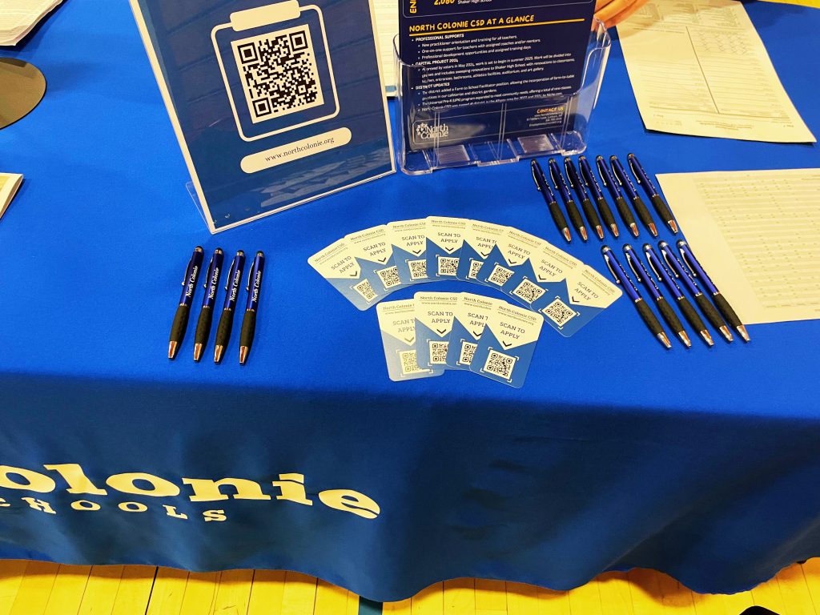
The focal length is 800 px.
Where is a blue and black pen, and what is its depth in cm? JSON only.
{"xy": [251, 307], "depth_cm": 84.7}
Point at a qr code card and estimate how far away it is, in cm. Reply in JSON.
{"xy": [507, 344], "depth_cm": 83.1}
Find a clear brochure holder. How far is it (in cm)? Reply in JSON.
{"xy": [491, 120], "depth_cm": 99.3}
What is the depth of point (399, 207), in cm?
95.5
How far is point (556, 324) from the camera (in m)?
0.85
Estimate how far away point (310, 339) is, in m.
0.84
